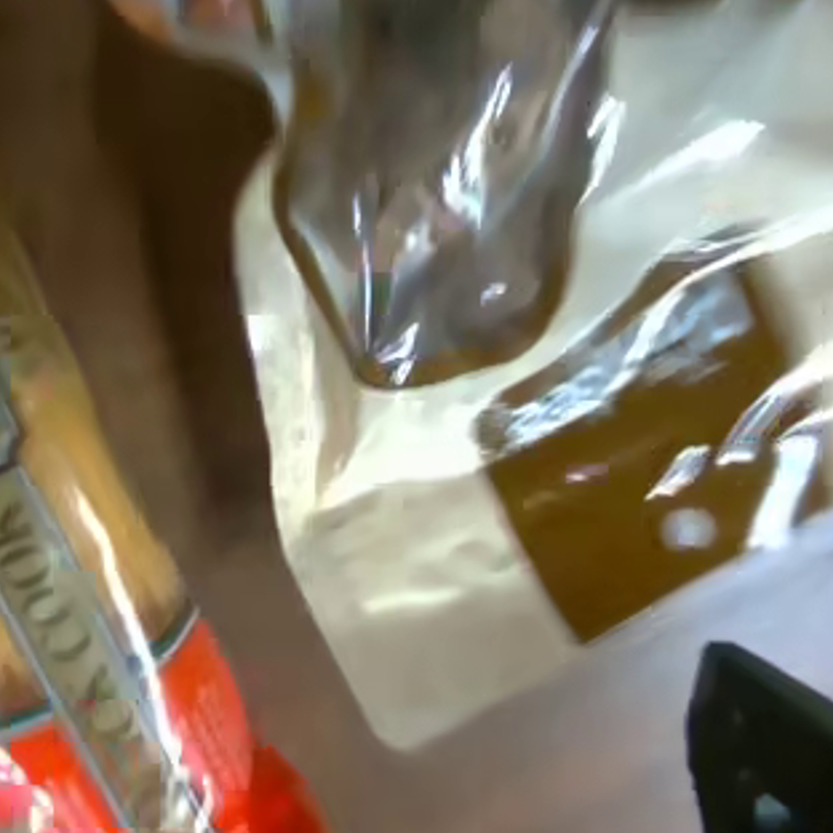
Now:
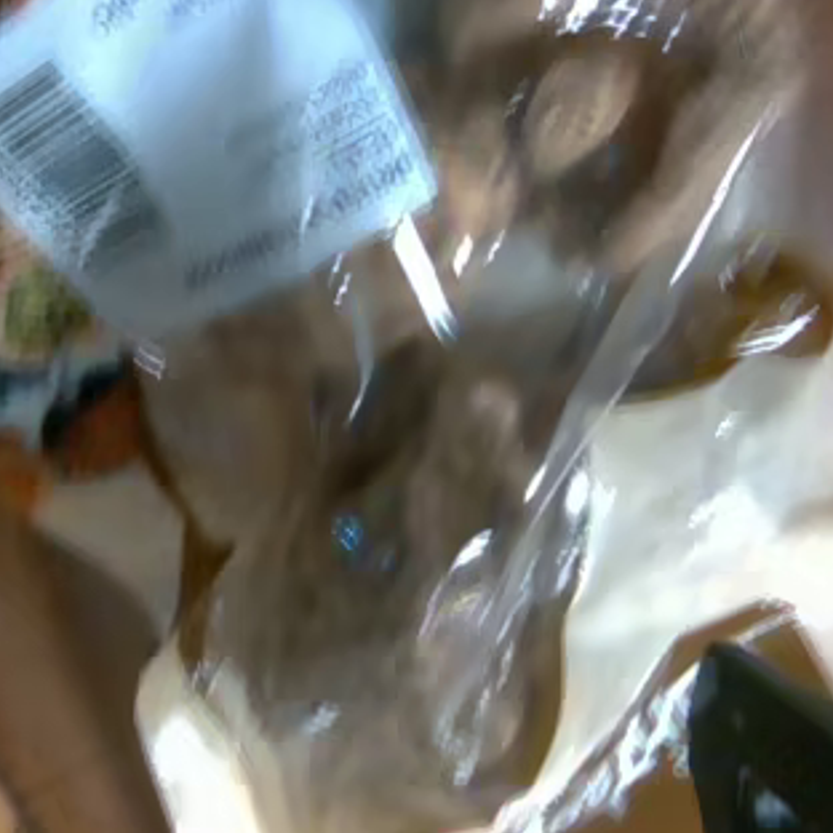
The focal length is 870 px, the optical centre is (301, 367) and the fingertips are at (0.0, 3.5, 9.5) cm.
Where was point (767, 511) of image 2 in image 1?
[752, 128]
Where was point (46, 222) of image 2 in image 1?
out of view
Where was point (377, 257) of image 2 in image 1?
out of view
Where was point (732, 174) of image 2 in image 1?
out of view
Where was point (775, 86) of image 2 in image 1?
out of view
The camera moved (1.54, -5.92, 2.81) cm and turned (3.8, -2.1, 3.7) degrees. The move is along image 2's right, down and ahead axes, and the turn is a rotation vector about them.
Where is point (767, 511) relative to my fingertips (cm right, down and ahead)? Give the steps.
Same point in image 1: (752, 128)
Lens distortion: small
Corrected for the turn = (752, 128) rotated by (-3.8, 2.1, -3.7) degrees = (770, 156)
Shift in y = 156 - 511 = -355 px
Pixels from centre = 156 - 367 = -211 px
Depth = (focal length · move down - pixels from centre · move ahead) / shift = (870 · (-5.92) - (-211) · 2.81) / (-355) = (-5150.4 - (-592.91)) / (-355) = -4557.49 / (-355) = 12.8 cm
Right of the camera = (x - centre x) · depth / focal length = (767 - 301) · 12.8 / 870 = 6.9 cm
Down from the camera = (y - centre y) · depth / focal length = (511 - 367) · 12.8 / 870 = 2.1 cm
From the fingertips = (right, down, depth) - fingertips = (6.9, 2.1, 12.8) - (0.0, 3.5, 9.5) = (6.9, -1.4, 3.3) cm
Between the fingers? no
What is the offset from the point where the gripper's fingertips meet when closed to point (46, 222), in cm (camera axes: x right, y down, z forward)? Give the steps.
Same point in image 1: out of view, so can't triangulate
Depth ≈ 10.4 cm
Right of the camera = (x - centre x) · depth / focal length = (46 - 301) · 10.4 / 870 = -3.0 cm
Down from the camera = (y - centre y) · depth / focal length = (222 - 367) · 10.4 / 870 = -1.7 cm
From the fingertips = (right, down, depth) - fingertips = (-3.0, -1.7, 10.4) - (0.0, 3.5, 9.5) = (-3.0, -5.2, 0.9) cm
Between the fingers? no
